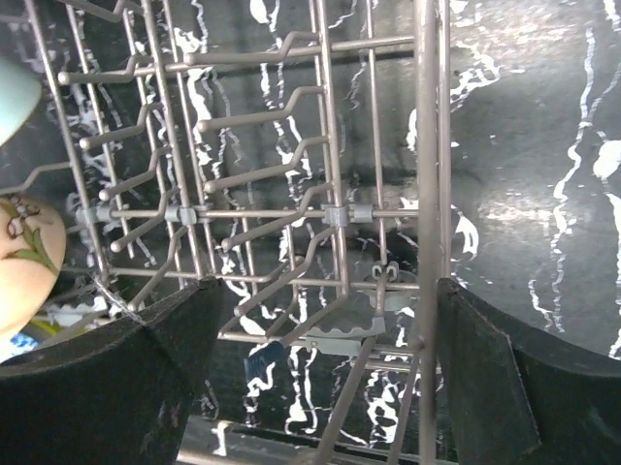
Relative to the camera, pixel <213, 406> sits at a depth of 0.393 meters.
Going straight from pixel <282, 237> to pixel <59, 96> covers 0.195 meters.
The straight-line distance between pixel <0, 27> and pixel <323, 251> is 0.291 meters.
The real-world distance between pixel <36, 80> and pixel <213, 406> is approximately 0.292 meters.
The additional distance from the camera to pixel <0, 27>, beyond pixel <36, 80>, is 0.068 meters.
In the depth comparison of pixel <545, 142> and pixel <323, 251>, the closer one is pixel <545, 142>.
